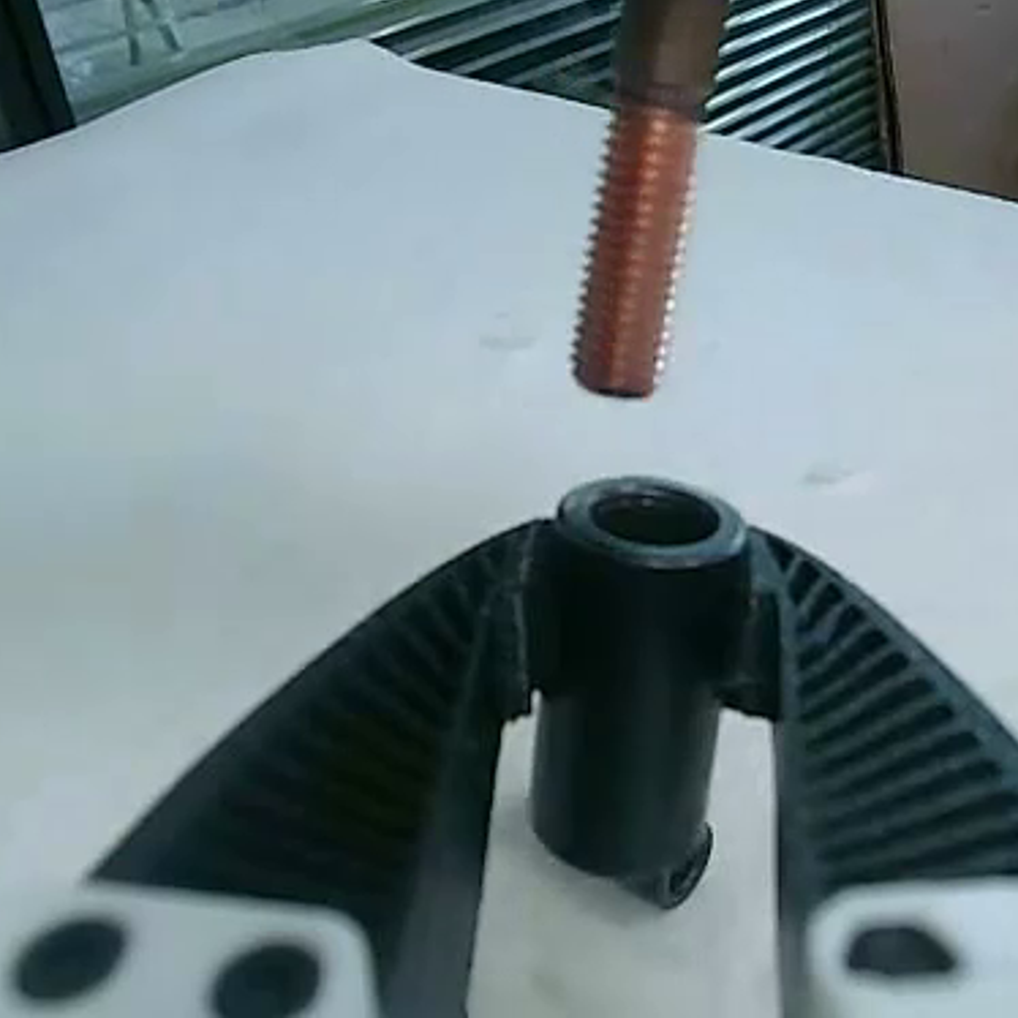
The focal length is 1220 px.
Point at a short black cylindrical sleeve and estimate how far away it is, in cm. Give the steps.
Location: (632, 758)
Opposite edges: (590, 873), (660, 479)
Apparent size = √((660 - 590)² + (873 - 479)²) = 400 px
Real size ≈ 4.5 cm
Depth = focal length · real size / apparent size = 1220 · 4.5 / 400 = 13.7 cm
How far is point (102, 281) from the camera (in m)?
0.489
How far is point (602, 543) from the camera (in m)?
0.128
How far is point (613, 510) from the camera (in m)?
0.138
